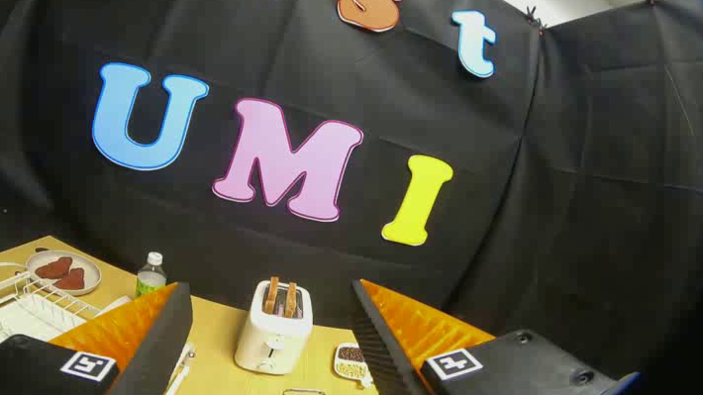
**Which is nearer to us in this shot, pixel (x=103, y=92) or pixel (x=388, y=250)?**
pixel (x=103, y=92)

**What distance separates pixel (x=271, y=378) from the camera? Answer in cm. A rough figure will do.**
56

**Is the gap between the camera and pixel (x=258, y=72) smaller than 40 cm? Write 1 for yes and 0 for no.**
0

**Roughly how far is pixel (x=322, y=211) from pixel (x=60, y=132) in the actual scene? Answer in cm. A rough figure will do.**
82

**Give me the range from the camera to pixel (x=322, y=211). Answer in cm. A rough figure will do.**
88

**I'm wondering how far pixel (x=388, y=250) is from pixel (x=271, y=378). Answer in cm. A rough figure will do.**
54

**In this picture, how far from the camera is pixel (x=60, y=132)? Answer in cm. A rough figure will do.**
63

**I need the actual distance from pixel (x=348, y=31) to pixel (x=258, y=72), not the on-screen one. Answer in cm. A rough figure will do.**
30

